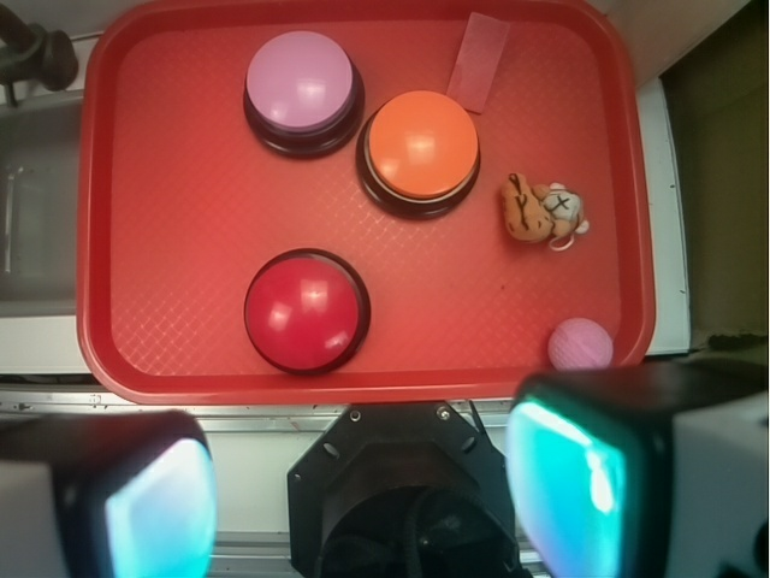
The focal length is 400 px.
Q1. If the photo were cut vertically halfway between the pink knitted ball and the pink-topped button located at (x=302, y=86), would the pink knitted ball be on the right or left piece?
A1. Right.

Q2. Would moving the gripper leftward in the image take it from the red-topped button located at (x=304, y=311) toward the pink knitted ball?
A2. No.

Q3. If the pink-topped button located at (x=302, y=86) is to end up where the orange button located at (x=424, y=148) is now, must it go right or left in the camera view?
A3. Right.

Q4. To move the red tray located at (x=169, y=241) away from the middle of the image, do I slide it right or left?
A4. Left.

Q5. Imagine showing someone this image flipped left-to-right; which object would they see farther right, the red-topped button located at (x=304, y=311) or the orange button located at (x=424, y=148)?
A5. The red-topped button.

